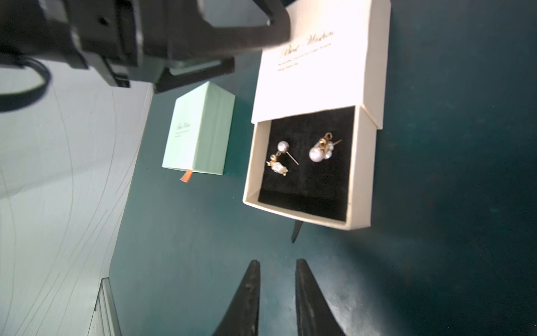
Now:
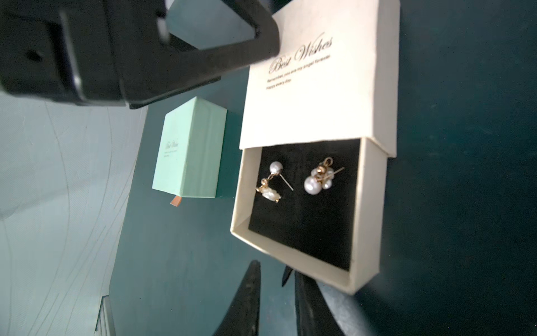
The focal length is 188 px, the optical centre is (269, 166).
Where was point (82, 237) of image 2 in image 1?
[84, 220]
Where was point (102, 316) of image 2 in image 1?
[101, 297]
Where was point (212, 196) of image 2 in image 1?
[220, 173]
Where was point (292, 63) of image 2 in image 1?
[299, 50]
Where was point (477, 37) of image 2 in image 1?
[447, 33]
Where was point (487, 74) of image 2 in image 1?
[453, 62]
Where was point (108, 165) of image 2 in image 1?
[111, 151]
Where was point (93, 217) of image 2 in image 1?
[95, 201]
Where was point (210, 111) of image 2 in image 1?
[220, 96]
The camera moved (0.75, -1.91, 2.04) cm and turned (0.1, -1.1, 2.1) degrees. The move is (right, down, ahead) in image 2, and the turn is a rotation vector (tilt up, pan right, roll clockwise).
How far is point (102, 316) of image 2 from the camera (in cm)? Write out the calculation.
Same point in image 1: (101, 297)
Lens distortion: small, but non-square pixels can throw off triangulation
Depth by eye ≈ 46.3 cm
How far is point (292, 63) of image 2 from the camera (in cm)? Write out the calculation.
Same point in image 1: (299, 50)
Lens distortion: small, but non-square pixels can throw off triangulation
Depth by eye ≈ 10.0 cm
